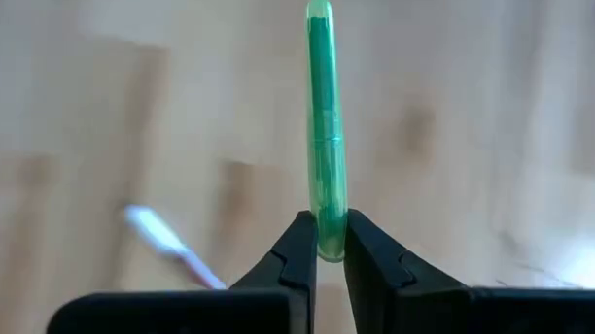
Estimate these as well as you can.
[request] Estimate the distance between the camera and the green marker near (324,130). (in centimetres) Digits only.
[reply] 9.7
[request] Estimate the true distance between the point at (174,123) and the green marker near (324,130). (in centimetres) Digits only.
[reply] 10.8
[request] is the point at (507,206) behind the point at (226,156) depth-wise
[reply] yes
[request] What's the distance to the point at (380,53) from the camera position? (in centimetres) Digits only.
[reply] 19.6
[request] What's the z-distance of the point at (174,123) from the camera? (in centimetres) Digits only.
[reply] 17.3
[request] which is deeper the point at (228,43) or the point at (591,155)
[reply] point at (591,155)
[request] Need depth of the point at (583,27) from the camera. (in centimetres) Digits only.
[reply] 22.5
